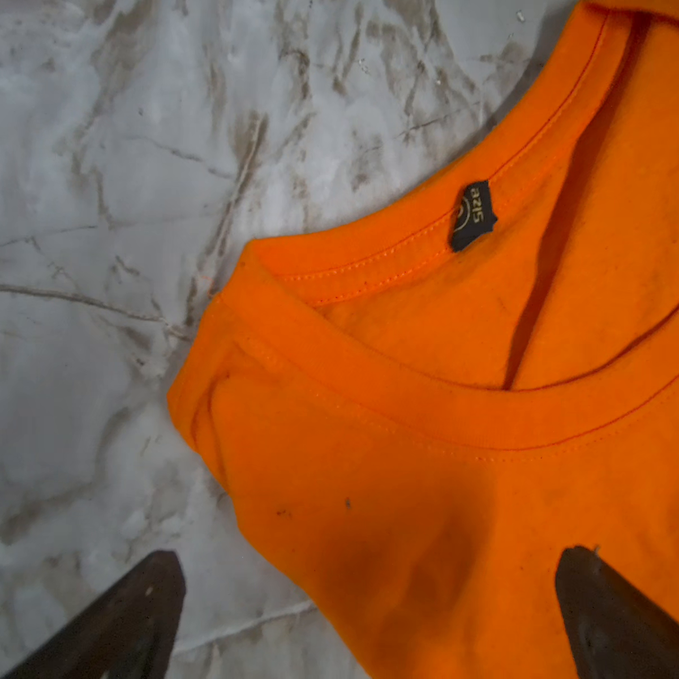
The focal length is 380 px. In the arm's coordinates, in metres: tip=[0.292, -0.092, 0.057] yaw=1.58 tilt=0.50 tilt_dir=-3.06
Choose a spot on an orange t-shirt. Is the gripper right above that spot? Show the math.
Orange t-shirt: pixel (641, 380)
Spot straight below the gripper: (379, 511)
Error right in the image ≈ 0.084 m
Error up in the image ≈ 0.041 m
Image right, in the arm's axes = (cos(yaw), sin(yaw)) = (cos(1.58), sin(1.58)) = (-0.009, 1.000)
Image up, in the arm's axes = (-sin(yaw), cos(yaw)) = (-1.000, -0.009)
Move = error right * image right + error up * image up = 0.084 * (-0.009, 1.000) + 0.041 * (-1.000, -0.009) = (-0.042, 0.084) m
Target = tip + move = (0.292, -0.092) + (-0.042, 0.084) = (0.250, -0.008) m
Length of the move = sqrt((-0.042)^2 + 0.084^2) = 0.094 m
Lined up (within 0.02 m)? 0.094 >= 0.02, so no
